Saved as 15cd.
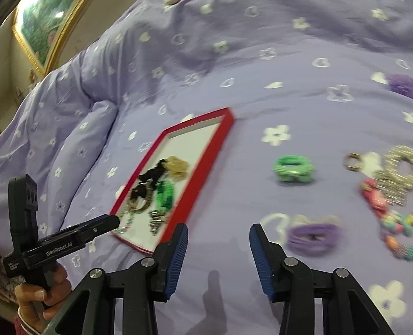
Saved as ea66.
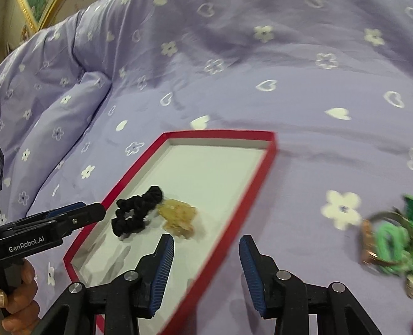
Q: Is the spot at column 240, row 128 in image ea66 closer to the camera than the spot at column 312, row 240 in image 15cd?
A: nope
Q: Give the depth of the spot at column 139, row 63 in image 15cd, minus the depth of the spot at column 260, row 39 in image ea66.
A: 0.223 m
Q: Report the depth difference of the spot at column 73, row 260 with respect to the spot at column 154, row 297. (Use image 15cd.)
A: 0.293 m
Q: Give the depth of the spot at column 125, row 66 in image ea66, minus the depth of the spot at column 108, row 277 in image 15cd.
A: 0.477 m
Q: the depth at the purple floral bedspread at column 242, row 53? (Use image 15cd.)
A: 0.435 m
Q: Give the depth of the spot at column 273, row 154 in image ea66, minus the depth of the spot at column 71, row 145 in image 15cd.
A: -0.408 m
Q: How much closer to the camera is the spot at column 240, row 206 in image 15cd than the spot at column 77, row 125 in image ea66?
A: 0.356 m
